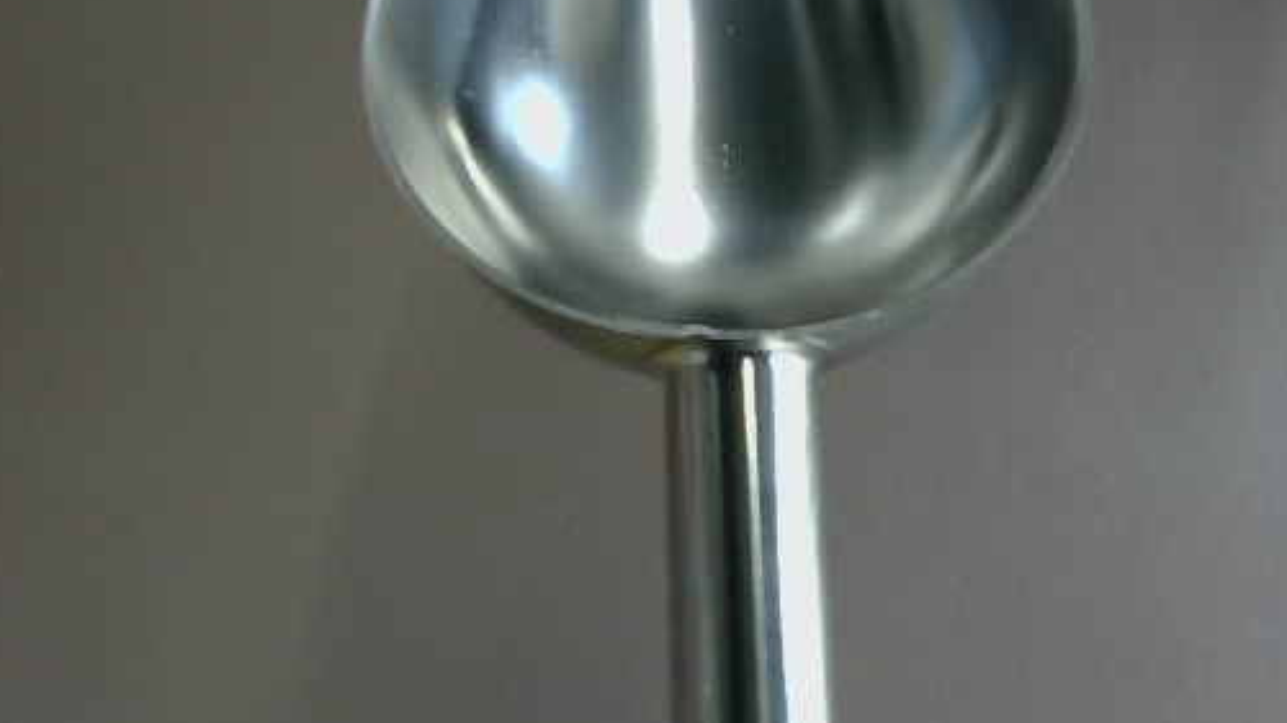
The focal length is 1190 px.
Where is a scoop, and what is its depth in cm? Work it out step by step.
Location: (729, 32)
Edge pixels: (367, 86), (954, 277)
Span in the image = sqrt((954 - 367)**2 + (277 - 86)**2) = 617 px
Real span ~ 7.7 cm
Depth = focal length * real span / span in the image = 1190 * 7.7 / 617 = 14.9 cm
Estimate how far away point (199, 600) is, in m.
0.315
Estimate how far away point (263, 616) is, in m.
0.315
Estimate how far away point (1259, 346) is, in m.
0.330
